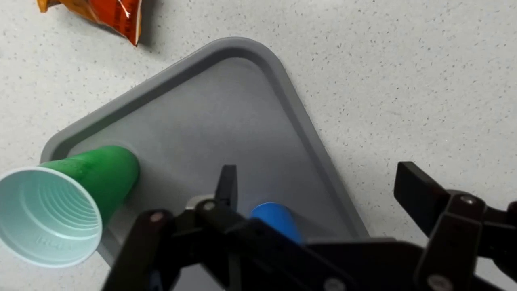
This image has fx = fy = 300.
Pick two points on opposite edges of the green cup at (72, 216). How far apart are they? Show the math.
Physical size: about 8.3 cm
Endpoints: (58, 160), (84, 260)
Apparent size = sqrt((84 - 58)^2 + (260 - 160)^2) = 103 px
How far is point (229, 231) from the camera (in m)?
0.09
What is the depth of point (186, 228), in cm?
11.2
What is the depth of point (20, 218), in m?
0.25
